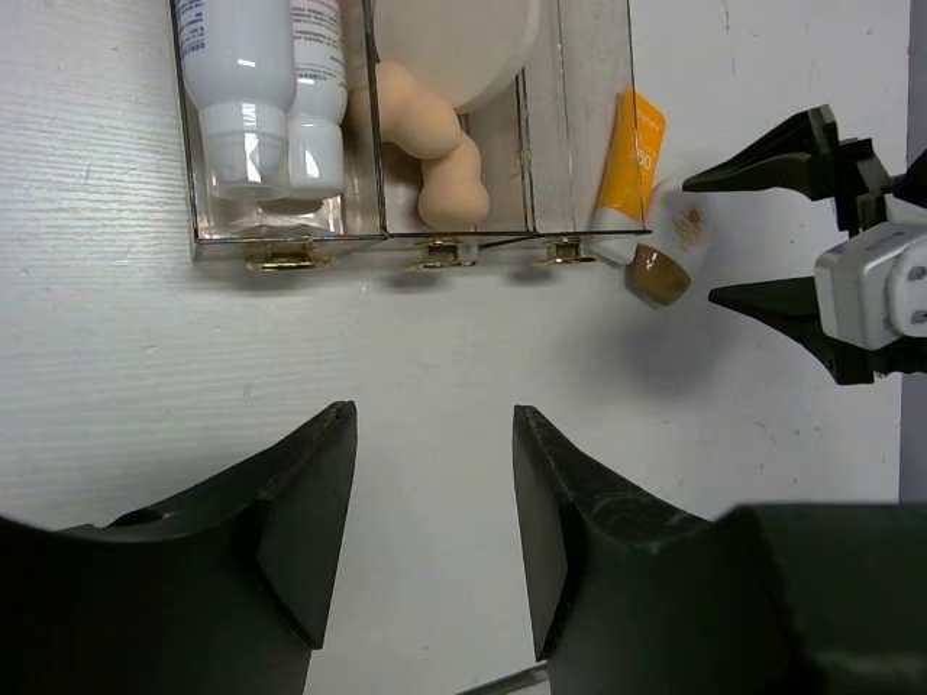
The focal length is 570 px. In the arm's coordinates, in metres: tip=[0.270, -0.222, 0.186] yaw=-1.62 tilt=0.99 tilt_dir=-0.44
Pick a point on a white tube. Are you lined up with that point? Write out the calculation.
White tube: at (236, 47)
Where the gripper would land, going straight down: (281, 383)
Error right in the image ≈ -0.036 m
Error up in the image ≈ 0.131 m
Image right, in the arm's axes = (cos(yaw), sin(yaw)) = (cos(-1.62), sin(-1.62)) = (-0.049, -0.999)
Image up, in the arm's axes = (-sin(yaw), cos(yaw)) = (0.999, -0.049)
Move = error right · image right + error up · image up = -0.036 · (-0.049, -0.999) + 0.131 · (0.999, -0.049) = (0.133, 0.030) m
Target = tip + move = (0.270, -0.222) + (0.133, 0.030) = (0.403, -0.192) m
Distance to move = √(0.133² + 0.030²) = 0.136 m
Lined up (within 0.02 m)? 0.136 ≥ 0.02, so no
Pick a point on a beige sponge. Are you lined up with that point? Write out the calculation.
Beige sponge: at (455, 196)
Where the gripper would land, going straight down: (281, 383)
Error right in the image ≈ 0.079 m
Error up in the image ≈ 0.099 m
Image right, in the arm's axes = (cos(yaw), sin(yaw)) = (cos(-1.62), sin(-1.62)) = (-0.049, -0.999)
Image up, in the arm's axes = (-sin(yaw), cos(yaw)) = (0.999, -0.049)
Move = error right · image right + error up · image up = 0.079 · (-0.049, -0.999) + 0.099 · (0.999, -0.049) = (0.095, -0.084) m
Target = tip + move = (0.270, -0.222) + (0.095, -0.084) = (0.365, -0.306) m
Distance to move = √(0.095² + (-0.084)²) = 0.127 m
Lined up (within 0.02 m)? 0.127 ≥ 0.02, so no
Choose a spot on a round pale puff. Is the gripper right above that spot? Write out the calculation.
Round pale puff: at (465, 49)
Where the gripper would land, going straight down: (281, 383)
Error right in the image ≈ 0.075 m
Error up in the image ≈ 0.168 m
Image right, in the arm's axes = (cos(yaw), sin(yaw)) = (cos(-1.62), sin(-1.62)) = (-0.049, -0.999)
Image up, in the arm's axes = (-sin(yaw), cos(yaw)) = (0.999, -0.049)
Move = error right · image right + error up · image up = 0.075 · (-0.049, -0.999) + 0.168 · (0.999, -0.049) = (0.164, -0.083) m
Target = tip + move = (0.270, -0.222) + (0.164, -0.083) = (0.434, -0.305) m
Distance to move = √(0.164² + (-0.083)²) = 0.184 m
Lined up (within 0.02 m)? 0.184 ≥ 0.02, so no
